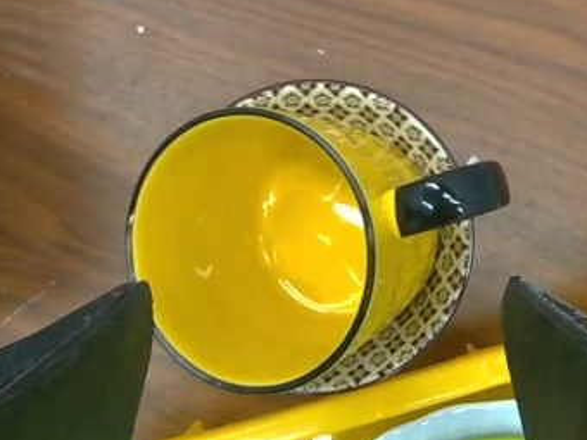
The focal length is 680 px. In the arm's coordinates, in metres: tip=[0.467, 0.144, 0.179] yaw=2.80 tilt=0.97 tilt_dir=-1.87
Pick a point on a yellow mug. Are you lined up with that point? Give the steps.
Yellow mug: at (280, 237)
Spot straight below the gripper: (350, 286)
Error right in the image ≈ -0.030 m
Error up in the image ≈ 0.021 m
Image right, in the arm's axes = (cos(yaw), sin(yaw)) = (cos(2.80), sin(2.80)) = (-0.942, 0.335)
Image up, in the arm's axes = (-sin(yaw), cos(yaw)) = (-0.335, -0.942)
Move = error right × image right + error up × image up = -0.030 × (-0.942, 0.335) + 0.021 × (-0.335, -0.942) = (0.021, -0.030) m
Goal = tip + move = (0.467, 0.144) + (0.021, -0.030) = (0.488, 0.114) m
Distance to move = √(0.021² + (-0.030)²) = 0.037 m
Lined up (within 0.02 m)? 0.037 ≥ 0.02, so no
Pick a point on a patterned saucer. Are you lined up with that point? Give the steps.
Patterned saucer: at (335, 100)
Spot straight below the gripper: (350, 286)
Error right in the image ≈ -0.003 m
Error up in the image ≈ 0.069 m
Image right, in the arm's axes = (cos(yaw), sin(yaw)) = (cos(2.80), sin(2.80)) = (-0.942, 0.335)
Image up, in the arm's axes = (-sin(yaw), cos(yaw)) = (-0.335, -0.942)
Move = error right × image right + error up × image up = -0.003 × (-0.942, 0.335) + 0.069 × (-0.335, -0.942) = (-0.020, -0.066) m
Goal = tip + move = (0.467, 0.144) + (-0.020, -0.066) = (0.447, 0.078) m
Distance to move = √((-0.020)² + (-0.066)²) = 0.069 m
Lined up (within 0.02 m)? 0.069 ≥ 0.02, so no
